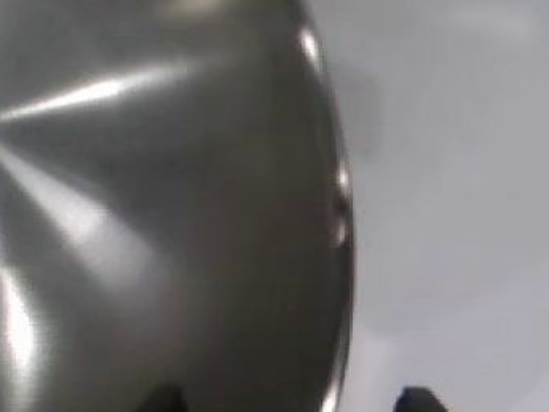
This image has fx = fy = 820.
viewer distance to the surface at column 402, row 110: 21.6 centimetres
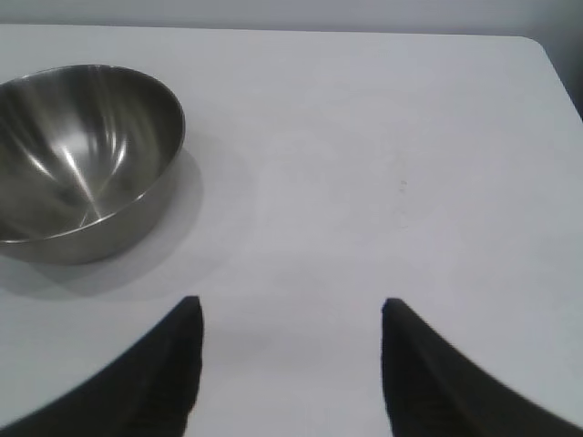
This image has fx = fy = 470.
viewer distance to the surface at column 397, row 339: 10.7 centimetres
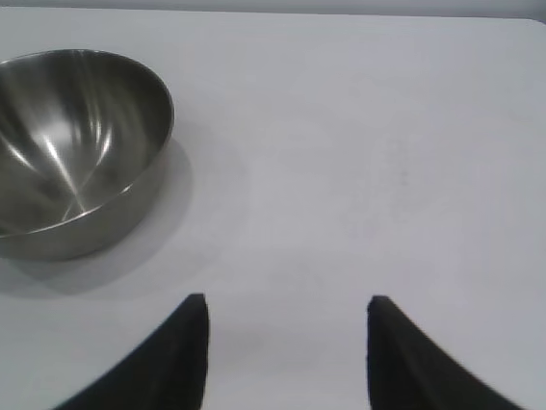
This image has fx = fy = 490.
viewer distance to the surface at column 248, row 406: 31.5 centimetres
